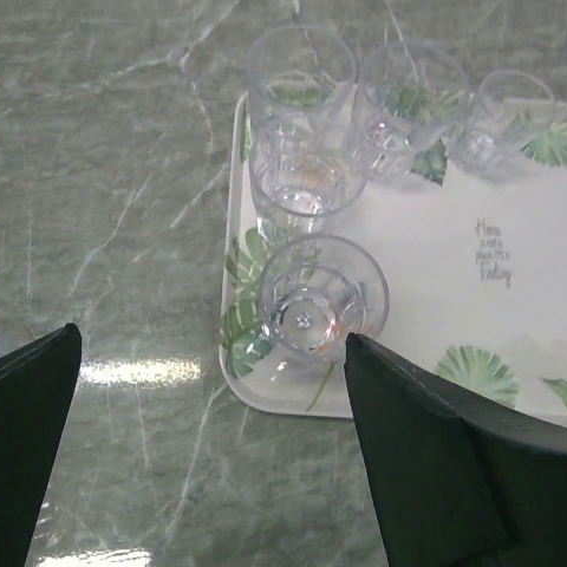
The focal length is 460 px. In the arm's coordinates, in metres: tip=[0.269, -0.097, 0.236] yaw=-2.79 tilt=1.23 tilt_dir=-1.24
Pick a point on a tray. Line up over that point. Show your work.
Tray: pixel (493, 266)
Where the gripper would land: (201, 407)
Offset right in the image ≈ 0.248 m
Offset up in the image ≈ 0.122 m
Image right, in the arm's axes = (cos(yaw), sin(yaw)) = (cos(-2.79), sin(-2.79)) = (-0.939, -0.344)
Image up, in the arm's axes = (-sin(yaw), cos(yaw)) = (0.344, -0.939)
Move = offset right × image right + offset up × image up = 0.248 × (-0.939, -0.344) + 0.122 × (0.344, -0.939) = (-0.191, -0.200) m
Target = tip + move = (0.269, -0.097) + (-0.191, -0.200) = (0.078, -0.297) m
Length of the move = √((-0.191)² + (-0.200)²) = 0.277 m
Already lined up (within 0.02 m)? 0.277 ≥ 0.02, so no
